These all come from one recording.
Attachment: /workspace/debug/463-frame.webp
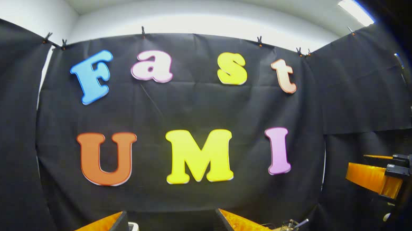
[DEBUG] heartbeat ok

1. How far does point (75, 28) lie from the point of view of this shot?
89.5 centimetres
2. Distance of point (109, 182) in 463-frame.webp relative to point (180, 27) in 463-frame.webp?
115.2 centimetres
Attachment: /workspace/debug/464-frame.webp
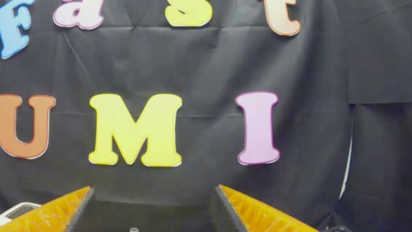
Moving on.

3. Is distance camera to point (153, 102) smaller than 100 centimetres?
yes
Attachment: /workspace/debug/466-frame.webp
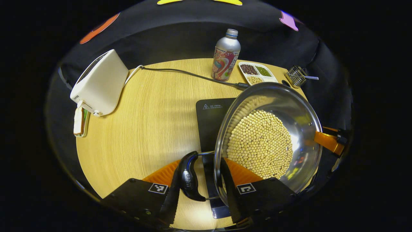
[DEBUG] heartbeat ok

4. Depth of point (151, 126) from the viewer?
22.4 centimetres
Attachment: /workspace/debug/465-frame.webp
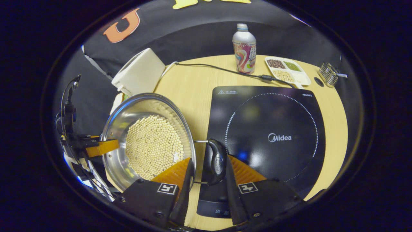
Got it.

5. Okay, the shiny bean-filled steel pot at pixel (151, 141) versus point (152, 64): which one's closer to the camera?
the shiny bean-filled steel pot at pixel (151, 141)
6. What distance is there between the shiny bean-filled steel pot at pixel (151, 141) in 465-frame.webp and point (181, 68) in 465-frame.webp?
36.3 centimetres
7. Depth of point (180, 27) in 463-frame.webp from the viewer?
102.0 centimetres
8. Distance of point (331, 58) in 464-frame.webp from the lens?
90.4 centimetres
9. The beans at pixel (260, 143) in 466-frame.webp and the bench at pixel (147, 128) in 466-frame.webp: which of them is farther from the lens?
the bench
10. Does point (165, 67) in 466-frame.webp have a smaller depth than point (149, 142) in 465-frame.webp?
no
